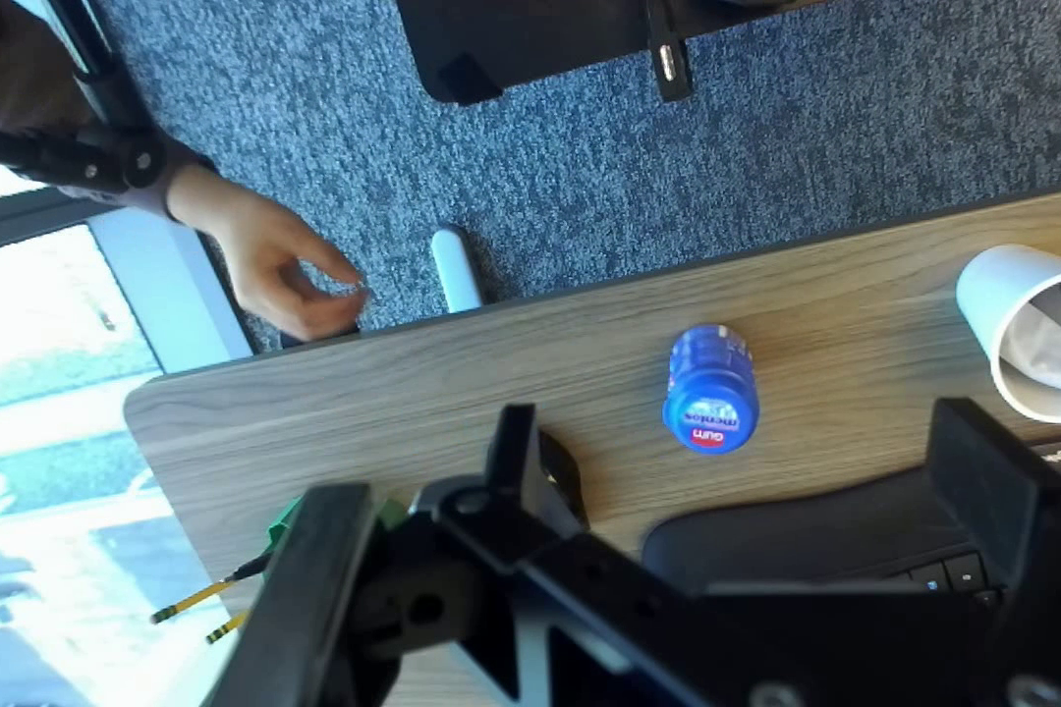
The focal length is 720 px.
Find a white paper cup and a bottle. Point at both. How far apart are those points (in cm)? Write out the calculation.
White paper cup: pixel (1011, 273), depth: about 41.3 cm
Bottle: pixel (713, 404), depth: about 42.6 cm
Gap across the image: about 18.5 cm
Depth gap = 42.6 - 41.3 = 1.3 cm
Distance = sqrt(gap across the image^2 + depth gap^2) = sqrt(18.5^2 + 1.3^2) = 18.5 cm
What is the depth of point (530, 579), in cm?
9.1
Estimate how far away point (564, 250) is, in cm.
126.9
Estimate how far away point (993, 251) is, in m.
0.457
